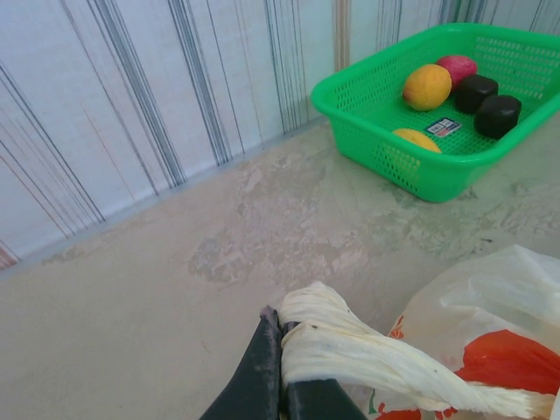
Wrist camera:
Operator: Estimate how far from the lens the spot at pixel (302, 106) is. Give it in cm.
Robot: around 61.7 cm
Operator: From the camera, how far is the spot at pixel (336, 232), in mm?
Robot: around 421 mm
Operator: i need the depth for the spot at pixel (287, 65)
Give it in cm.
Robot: around 55.5 cm
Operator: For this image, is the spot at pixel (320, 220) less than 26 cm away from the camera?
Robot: no
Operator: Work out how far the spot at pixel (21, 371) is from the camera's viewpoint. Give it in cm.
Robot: around 34.2 cm
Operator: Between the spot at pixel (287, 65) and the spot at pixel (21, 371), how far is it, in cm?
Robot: around 52.9 cm
